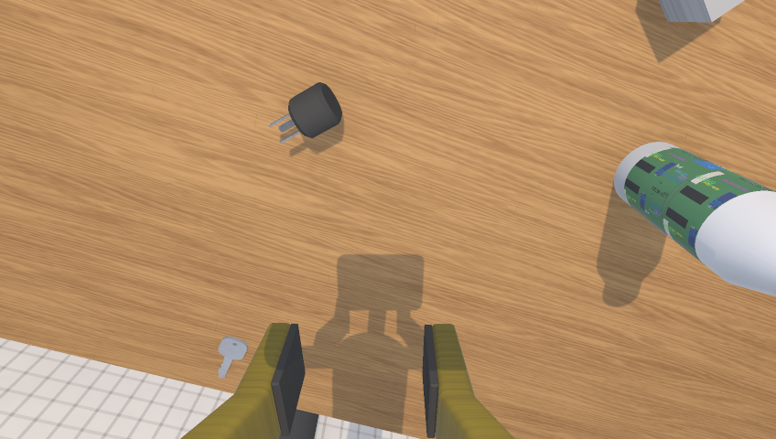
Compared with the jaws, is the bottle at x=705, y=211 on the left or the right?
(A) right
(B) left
(A) right

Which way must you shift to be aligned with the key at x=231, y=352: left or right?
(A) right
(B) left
(B) left

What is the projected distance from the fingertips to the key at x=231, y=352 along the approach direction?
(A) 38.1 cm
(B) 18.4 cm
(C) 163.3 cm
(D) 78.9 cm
(B) 18.4 cm

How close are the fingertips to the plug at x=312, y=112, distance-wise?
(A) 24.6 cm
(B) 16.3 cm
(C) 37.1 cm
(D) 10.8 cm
(B) 16.3 cm

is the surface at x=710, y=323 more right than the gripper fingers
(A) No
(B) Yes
(B) Yes

